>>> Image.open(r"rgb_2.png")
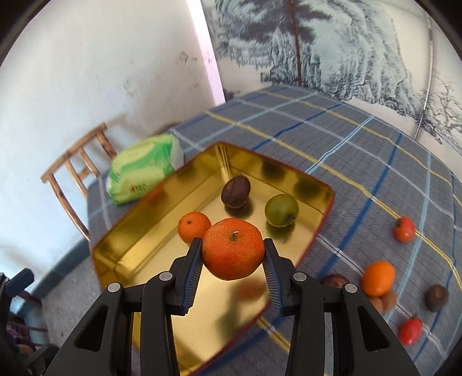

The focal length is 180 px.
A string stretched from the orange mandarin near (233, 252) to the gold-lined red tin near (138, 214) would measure 152 mm.
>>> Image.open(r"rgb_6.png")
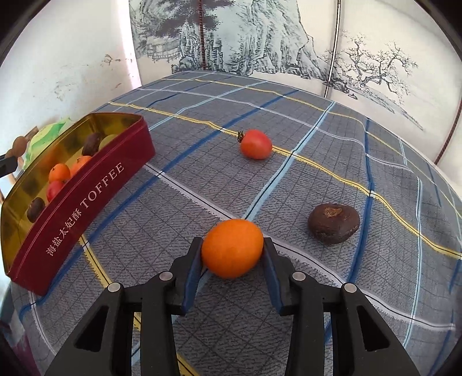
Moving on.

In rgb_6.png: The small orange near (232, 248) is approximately 40 mm in width.
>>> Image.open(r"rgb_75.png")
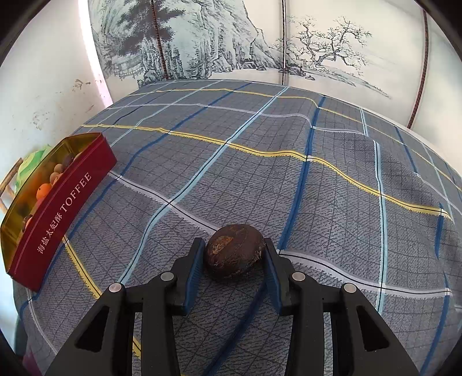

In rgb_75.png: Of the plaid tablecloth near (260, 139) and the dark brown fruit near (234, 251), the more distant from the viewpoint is the plaid tablecloth.
